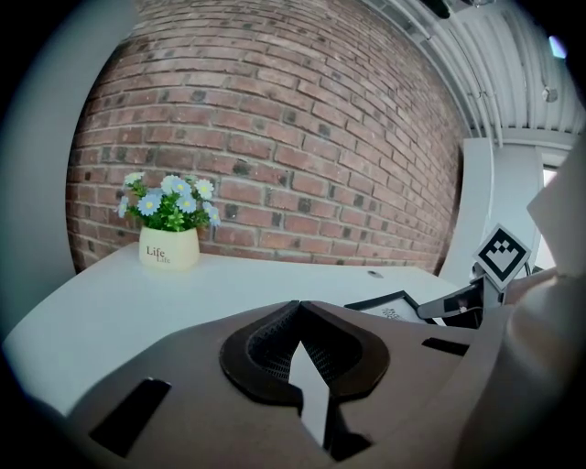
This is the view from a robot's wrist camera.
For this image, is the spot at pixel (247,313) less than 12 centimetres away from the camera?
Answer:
yes
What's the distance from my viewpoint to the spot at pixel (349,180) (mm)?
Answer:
approximately 414 millimetres
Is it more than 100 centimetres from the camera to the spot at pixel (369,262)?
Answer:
no
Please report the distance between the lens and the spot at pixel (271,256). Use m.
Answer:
approximately 0.398 metres
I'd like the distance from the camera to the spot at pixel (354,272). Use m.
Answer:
approximately 0.417 metres
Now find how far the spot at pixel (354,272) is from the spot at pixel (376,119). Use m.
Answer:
approximately 0.559 metres
